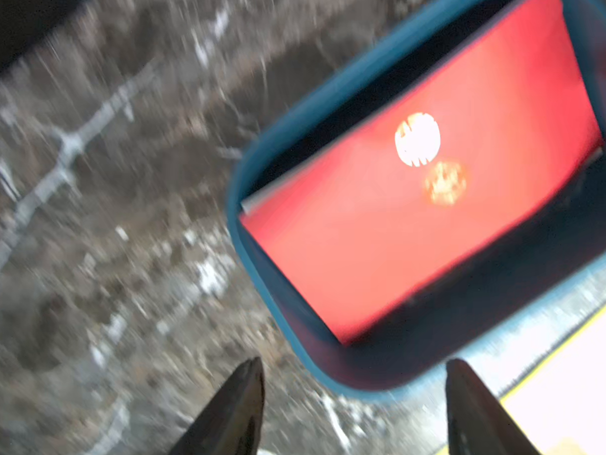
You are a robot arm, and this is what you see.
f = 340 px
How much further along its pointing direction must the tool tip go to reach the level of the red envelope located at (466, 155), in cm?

Something like 13.3 cm.

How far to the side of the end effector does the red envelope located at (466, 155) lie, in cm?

Best guess: 7.5 cm to the right.

